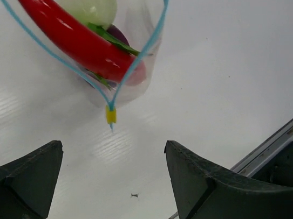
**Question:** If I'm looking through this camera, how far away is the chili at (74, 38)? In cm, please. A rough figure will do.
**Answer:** 15

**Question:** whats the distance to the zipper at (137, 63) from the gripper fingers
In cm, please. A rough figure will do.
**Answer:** 8

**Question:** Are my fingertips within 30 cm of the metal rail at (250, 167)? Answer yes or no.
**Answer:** No

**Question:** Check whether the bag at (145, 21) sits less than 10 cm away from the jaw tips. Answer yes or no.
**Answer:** No

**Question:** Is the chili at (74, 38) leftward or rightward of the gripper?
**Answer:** left

